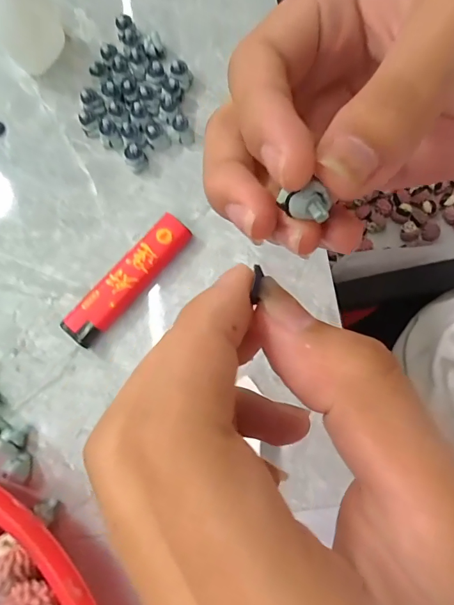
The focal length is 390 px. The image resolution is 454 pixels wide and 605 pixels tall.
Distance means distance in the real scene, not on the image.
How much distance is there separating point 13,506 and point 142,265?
0.12m

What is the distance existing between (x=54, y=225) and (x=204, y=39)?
140mm

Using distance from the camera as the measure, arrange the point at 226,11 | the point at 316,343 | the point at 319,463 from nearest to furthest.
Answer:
the point at 316,343
the point at 319,463
the point at 226,11

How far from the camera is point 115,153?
216 millimetres

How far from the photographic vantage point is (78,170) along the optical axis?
214 millimetres

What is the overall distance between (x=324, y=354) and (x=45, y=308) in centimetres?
16.8

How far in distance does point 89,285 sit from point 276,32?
146mm

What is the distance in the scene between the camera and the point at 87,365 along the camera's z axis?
195 millimetres

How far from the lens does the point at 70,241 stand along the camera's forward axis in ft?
0.68

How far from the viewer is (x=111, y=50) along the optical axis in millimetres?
215

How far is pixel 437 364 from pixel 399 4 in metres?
0.26

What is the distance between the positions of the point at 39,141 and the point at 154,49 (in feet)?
0.27

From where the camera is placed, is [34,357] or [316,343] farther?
[34,357]

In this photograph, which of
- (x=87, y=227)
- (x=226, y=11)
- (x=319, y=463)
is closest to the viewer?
(x=319, y=463)

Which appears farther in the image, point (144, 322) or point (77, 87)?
point (77, 87)

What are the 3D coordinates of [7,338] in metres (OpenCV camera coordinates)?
(-0.113, 0.019, 0.198)

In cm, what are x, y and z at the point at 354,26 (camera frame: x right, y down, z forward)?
(3.6, -7.8, 11.1)

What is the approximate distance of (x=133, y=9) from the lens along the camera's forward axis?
0.755ft

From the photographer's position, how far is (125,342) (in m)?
0.20

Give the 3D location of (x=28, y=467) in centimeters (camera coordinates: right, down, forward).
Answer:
(-9.3, 7.8, 18.1)

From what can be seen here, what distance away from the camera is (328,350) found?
77mm

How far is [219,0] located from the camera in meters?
0.23
